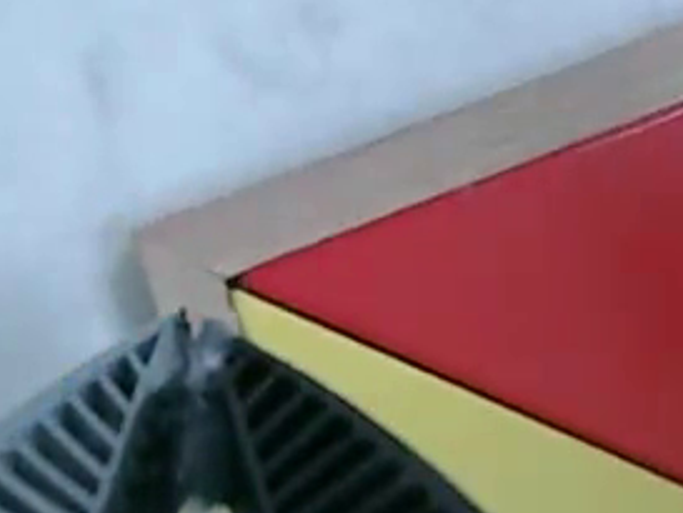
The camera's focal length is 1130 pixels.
measured depth of the spot at pixel 374,321 (inches) = 5.3
estimated depth of the spot at pixel 636,446 (inches) = 5.4
camera range to the spot at pixel 586,1 (inches) = 5.8
camera-to-spot at pixel 524,193 distance (inches) = 5.4
